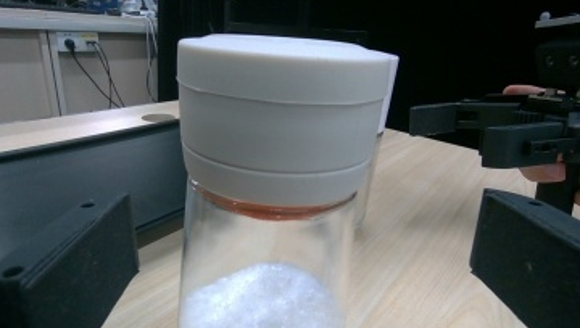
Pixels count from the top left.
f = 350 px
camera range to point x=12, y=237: 21.0 cm
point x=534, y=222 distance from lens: 7.6 cm
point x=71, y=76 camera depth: 145.4 cm
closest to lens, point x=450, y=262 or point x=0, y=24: point x=450, y=262
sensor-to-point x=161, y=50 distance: 140.1 cm
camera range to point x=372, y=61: 7.6 cm
